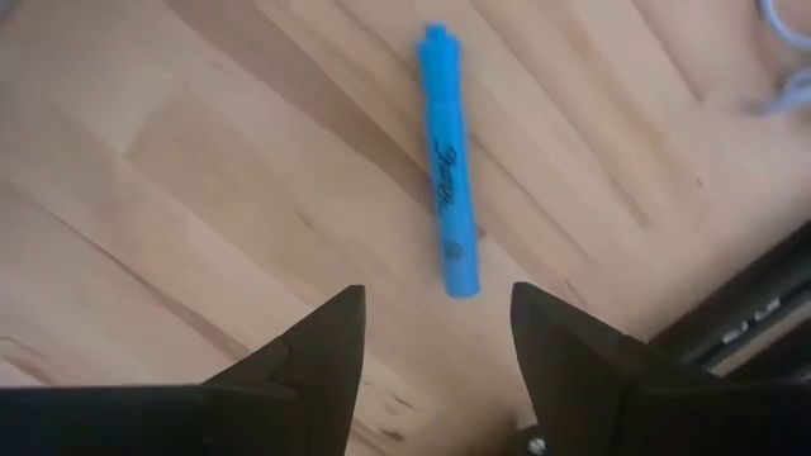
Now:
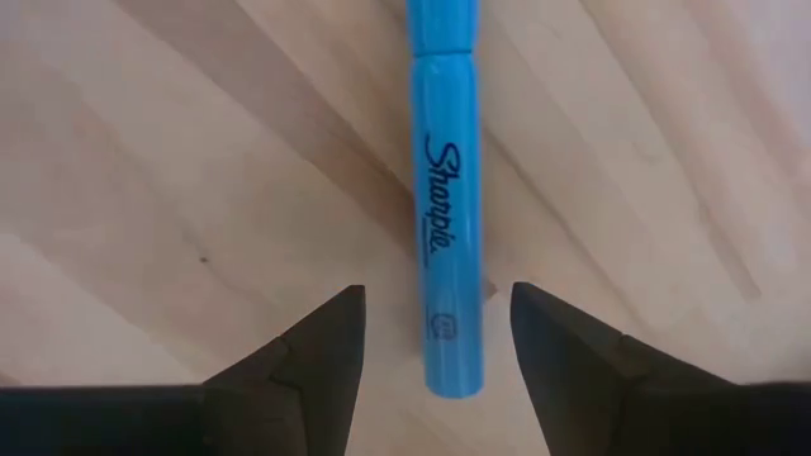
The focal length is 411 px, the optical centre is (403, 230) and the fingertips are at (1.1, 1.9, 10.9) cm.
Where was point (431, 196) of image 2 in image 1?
[441, 176]
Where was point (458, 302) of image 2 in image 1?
[462, 237]
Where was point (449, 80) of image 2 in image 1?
[446, 113]
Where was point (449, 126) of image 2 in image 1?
[448, 137]
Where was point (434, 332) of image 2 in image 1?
[449, 256]
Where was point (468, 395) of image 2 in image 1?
[472, 295]
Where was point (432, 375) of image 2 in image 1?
[449, 283]
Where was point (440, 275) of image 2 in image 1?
[450, 221]
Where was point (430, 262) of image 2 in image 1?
[443, 214]
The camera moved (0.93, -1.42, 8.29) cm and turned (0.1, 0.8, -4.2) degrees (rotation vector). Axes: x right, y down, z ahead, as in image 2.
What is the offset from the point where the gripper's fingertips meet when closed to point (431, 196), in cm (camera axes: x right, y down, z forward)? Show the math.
In image 1: (441, 176)
Lens distortion: small
Corrected for the turn = (441, 176) rotated by (-0.1, -0.8, 4.2) degrees = (439, 180)
Parallax in y = 180 − 196 = -16 px
Pixels from centre = 180 − 230 = -50 px
Depth = (focal length × move down − pixels from centre × move ahead) ÷ parallax = (411 × (-1.42) − (-50) × 8.29) ÷ (-16) = (-583.62 − (-414.5)) ÷ (-16) = -169.12 ÷ (-16) = 10.6 cm
Right of the camera = (x − centre x) × depth ÷ focal length = (431 − 403) × 10.6 ÷ 411 = 0.7 cm
Down from the camera = (y − centre y) × depth ÷ focal length = (196 − 230) × 10.6 ÷ 411 = -0.9 cm
From the fingertips = (right, down, depth) − fingertips = (0.7, -0.9, 10.6) − (1.1, 1.9, 10.9) = (-0.4, -2.8, -0.3) cm
Between the fingers? no
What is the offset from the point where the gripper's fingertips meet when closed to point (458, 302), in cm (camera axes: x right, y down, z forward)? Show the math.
In image 1: (462, 237)
Lens distortion: small
Corrected for the turn = (462, 237) rotated by (-0.1, -0.8, 4.2) degrees = (455, 242)
Parallax in y = 242 − 302 = -60 px
Pixels from centre = 242 − 230 = 12 px
Depth = (focal length × move down − pixels from centre × move ahead) ÷ parallax = (411 × (-1.42) − 12 × 8.29) ÷ (-60) = (-583.62 − 99.48) ÷ (-60) = -683.1 ÷ (-60) = 11.4 cm
Right of the camera = (x − centre x) × depth ÷ focal length = (458 − 403) × 11.4 ÷ 411 = 1.5 cm
Down from the camera = (y − centre y) × depth ÷ focal length = (302 − 230) × 11.4 ÷ 411 = 2.0 cm
From the fingertips = (right, down, depth) − fingertips = (1.5, 2.0, 11.4) − (1.1, 1.9, 10.9) = (0.4, 0.1, 0.5) cm
Between the fingers? yes
